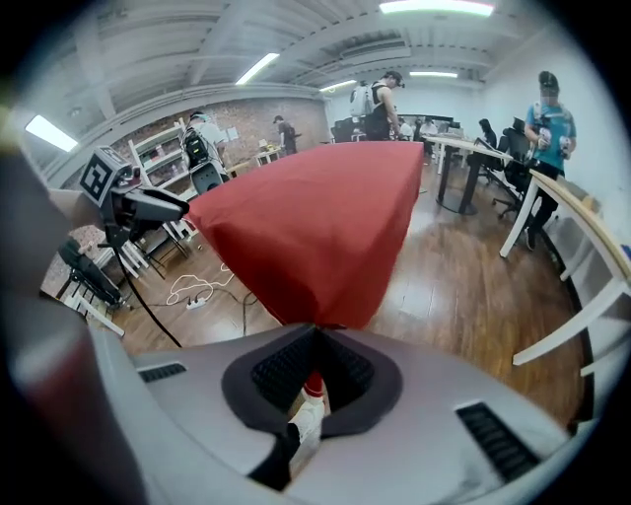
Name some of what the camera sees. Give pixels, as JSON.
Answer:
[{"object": "tablecloth", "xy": [316, 228]}]

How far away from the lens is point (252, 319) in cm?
89.9

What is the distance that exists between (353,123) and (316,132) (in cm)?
333.2

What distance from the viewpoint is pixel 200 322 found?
3.035 ft

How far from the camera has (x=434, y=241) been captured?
108.4 cm

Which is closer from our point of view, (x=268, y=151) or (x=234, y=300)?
(x=234, y=300)

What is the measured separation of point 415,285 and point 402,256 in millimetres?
268

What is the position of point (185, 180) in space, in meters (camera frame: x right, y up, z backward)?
(-2.672, 1.379, -2.304)

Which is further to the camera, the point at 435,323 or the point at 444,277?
the point at 444,277

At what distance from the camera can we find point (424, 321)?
0.671m

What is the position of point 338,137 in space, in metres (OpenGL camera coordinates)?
(0.504, 2.509, -2.897)

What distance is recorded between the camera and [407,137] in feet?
9.795

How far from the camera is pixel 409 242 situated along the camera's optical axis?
1141 millimetres

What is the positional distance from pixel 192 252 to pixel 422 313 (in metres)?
2.615

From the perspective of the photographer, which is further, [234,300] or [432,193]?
[432,193]

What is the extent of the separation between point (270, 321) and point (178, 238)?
9.282 ft

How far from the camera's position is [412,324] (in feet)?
2.230

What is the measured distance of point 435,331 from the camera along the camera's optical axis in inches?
23.93
